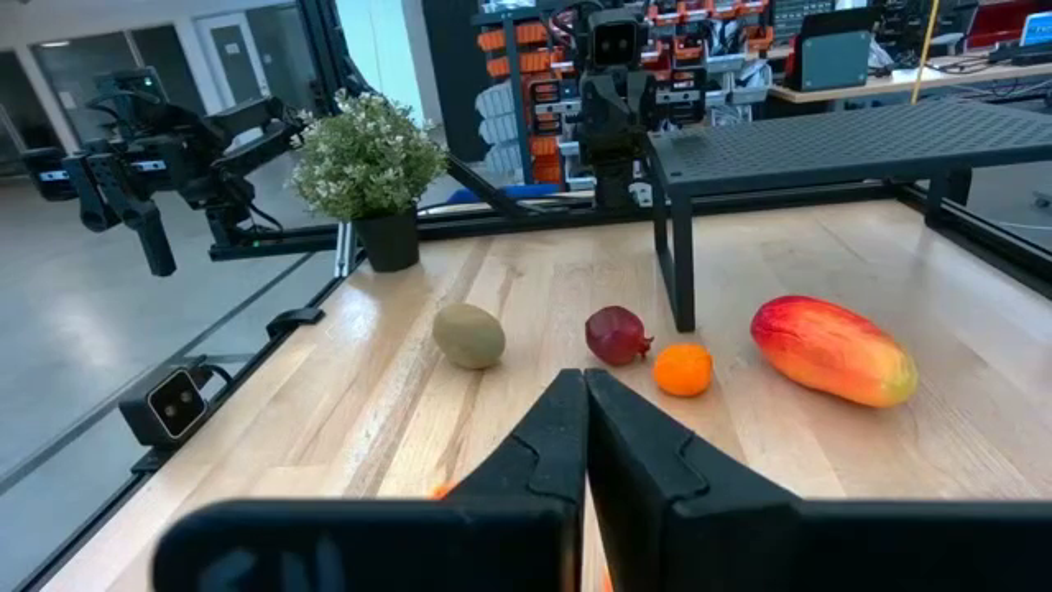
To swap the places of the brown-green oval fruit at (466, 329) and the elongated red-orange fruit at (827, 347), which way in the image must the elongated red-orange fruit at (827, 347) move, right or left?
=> left
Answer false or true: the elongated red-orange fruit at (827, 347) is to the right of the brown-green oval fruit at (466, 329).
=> true
